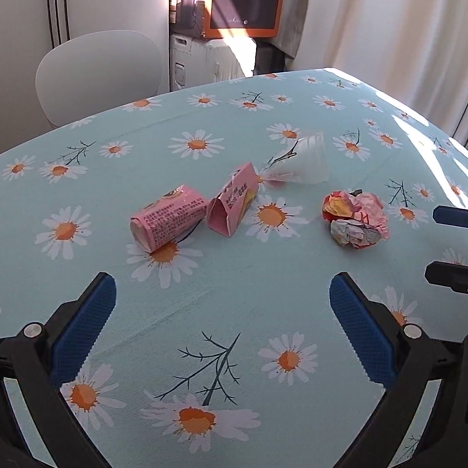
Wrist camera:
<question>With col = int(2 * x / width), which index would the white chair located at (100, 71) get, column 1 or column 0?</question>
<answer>column 0</answer>
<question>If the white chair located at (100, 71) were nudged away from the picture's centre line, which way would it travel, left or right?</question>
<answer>left</answer>
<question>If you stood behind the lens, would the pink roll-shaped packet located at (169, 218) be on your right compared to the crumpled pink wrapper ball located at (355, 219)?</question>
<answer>no</answer>
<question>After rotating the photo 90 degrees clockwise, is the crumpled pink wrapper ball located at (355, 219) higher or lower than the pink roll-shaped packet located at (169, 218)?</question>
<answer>lower</answer>
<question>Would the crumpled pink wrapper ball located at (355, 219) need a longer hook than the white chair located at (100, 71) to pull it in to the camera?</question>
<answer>no</answer>
